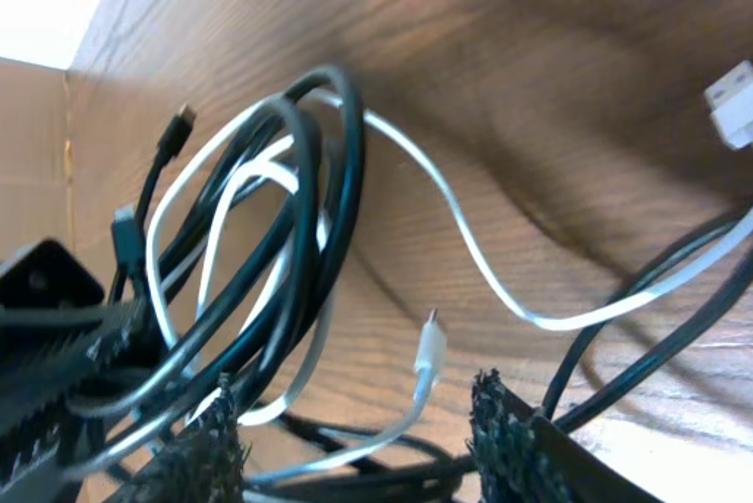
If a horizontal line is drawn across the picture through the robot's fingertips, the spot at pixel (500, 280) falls above it.
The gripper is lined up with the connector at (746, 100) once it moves 4.5 inches right and 2.3 inches up.
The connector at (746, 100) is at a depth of 5.2 inches.
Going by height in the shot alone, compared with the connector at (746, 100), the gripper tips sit lower.
